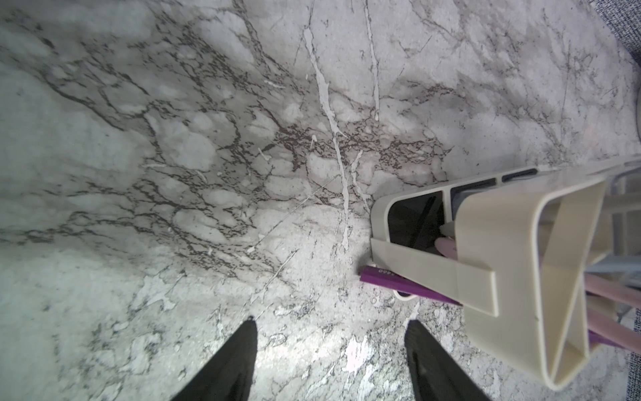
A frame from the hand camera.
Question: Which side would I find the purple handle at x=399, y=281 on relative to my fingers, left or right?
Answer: right

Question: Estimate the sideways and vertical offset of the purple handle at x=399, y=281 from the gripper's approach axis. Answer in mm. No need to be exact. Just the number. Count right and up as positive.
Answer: 51, -30

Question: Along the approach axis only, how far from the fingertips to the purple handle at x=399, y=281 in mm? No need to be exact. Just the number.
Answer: 57

